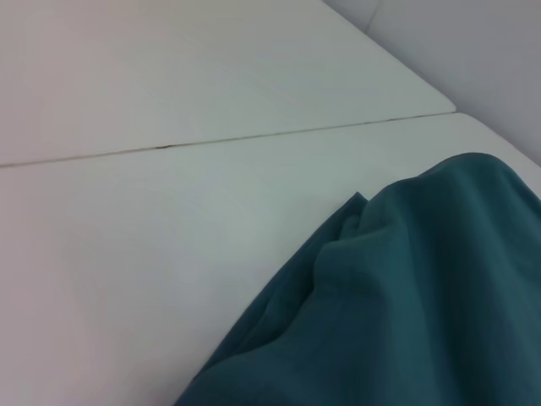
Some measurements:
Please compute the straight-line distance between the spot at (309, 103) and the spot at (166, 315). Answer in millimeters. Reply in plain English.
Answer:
The actual distance between the spot at (309, 103) and the spot at (166, 315) is close to 312 millimeters.
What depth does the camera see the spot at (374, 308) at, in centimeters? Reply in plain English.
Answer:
Along the camera's viewing axis, the spot at (374, 308) is 23.9 centimeters out.
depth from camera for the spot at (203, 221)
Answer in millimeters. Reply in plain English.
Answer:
Seen from the camera, the spot at (203, 221) lies at a depth of 315 millimeters.
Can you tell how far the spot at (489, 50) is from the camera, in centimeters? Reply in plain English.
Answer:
The spot at (489, 50) is at a depth of 65.6 centimeters.
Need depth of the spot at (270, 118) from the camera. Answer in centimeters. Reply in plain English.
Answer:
The camera sees the spot at (270, 118) at a depth of 45.0 centimeters.
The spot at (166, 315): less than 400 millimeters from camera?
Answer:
Yes.
